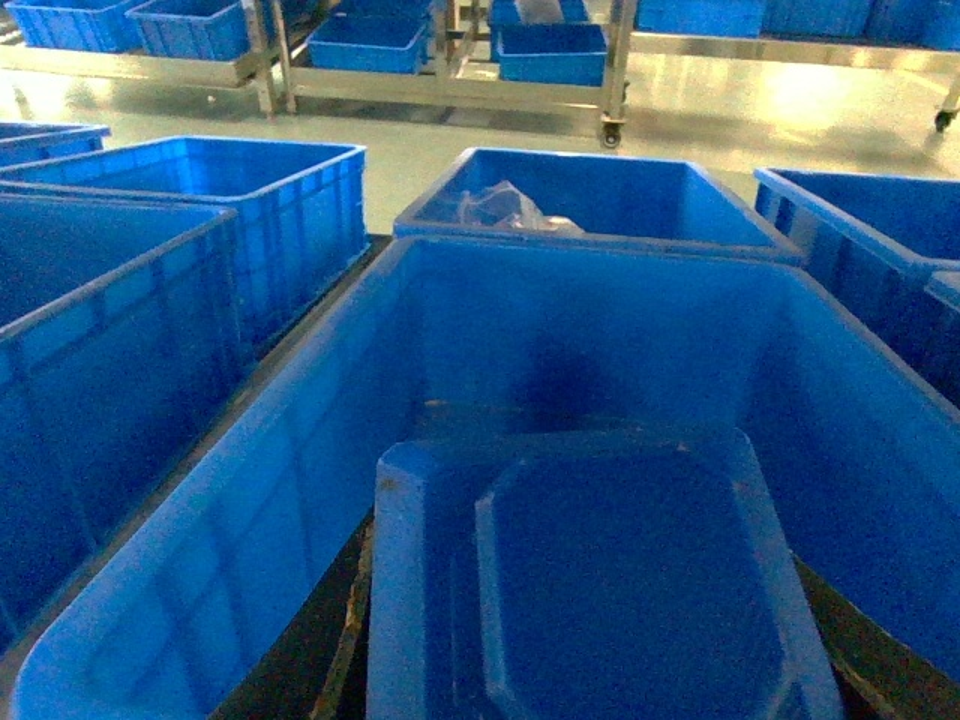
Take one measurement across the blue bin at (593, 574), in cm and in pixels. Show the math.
Actual size ~ 4.6 cm
Edges: (374, 574), (795, 574)
Apparent size = 795 - 374 = 421 px
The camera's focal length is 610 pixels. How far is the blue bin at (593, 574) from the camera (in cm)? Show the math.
Depth = focal length * actual size / apparent size = 610 * 4.6 / 421 = 6.7 cm
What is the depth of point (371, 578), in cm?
6.6
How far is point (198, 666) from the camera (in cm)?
20.2
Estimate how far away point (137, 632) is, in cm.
17.1
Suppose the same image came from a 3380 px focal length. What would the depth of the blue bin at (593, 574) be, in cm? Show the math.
Depth = focal length * actual size / apparent size = 3380 * 4.6 / 421 = 36.9 cm
